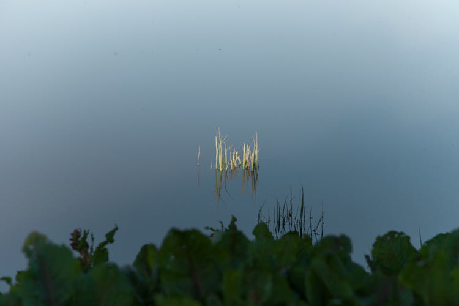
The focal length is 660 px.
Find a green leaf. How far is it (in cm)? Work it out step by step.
Location: (189, 264)
Endpoints: (172, 229), (203, 300)
Span in pixels = √((203 - 172)² + (300 - 229)²) = 77 px
Real span ≈ 20.0 cm
Depth = focal length × real span / span in pixels = 660 × 20.0 / 77 = 171.4 cm
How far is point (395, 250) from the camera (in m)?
2.17
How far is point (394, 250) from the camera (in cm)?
217.5
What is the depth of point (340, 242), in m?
1.99
